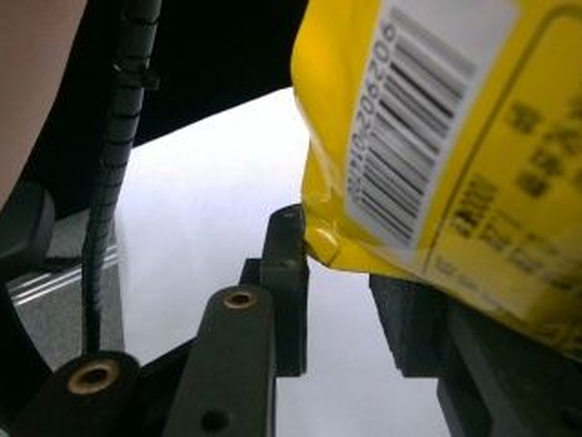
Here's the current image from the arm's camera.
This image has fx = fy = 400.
Let me know the depth of the point at 468,412. In m, please. Digits only. 0.070
Let me know the depth of the point at 33,334. In m, please. Digits only. 1.070
Let me know the depth of the point at 219,257. In m, please. Digits only. 0.275
Let me know the depth of the point at 51,328. In m, please. Digits only. 1.067
Let me know the depth of the point at 122,314. In m, please. Digits only. 0.264
